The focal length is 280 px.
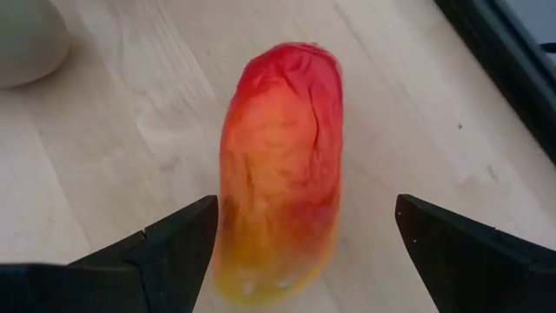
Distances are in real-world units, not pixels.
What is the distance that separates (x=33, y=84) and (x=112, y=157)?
0.206ft

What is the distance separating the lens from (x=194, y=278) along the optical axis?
3.34 inches

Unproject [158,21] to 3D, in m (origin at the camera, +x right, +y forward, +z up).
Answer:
(-0.074, 0.170, 0.083)

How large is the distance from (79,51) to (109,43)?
1.8 cm

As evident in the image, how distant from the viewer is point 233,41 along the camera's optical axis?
171 mm

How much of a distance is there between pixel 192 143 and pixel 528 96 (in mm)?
202

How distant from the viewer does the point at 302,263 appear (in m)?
0.111

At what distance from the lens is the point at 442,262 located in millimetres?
80

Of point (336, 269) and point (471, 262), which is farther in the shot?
point (336, 269)

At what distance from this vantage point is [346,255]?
14.9cm

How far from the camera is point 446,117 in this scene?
17.1cm

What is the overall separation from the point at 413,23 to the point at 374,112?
0.071 m

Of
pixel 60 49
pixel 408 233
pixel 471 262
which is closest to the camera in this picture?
pixel 471 262

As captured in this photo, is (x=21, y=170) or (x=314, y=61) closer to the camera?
(x=314, y=61)

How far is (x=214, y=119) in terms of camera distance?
160mm

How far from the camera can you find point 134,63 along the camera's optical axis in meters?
0.163

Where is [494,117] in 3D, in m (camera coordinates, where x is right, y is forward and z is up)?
(0.135, 0.174, 0.025)

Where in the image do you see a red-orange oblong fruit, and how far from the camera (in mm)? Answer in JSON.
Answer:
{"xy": [278, 165], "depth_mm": 105}
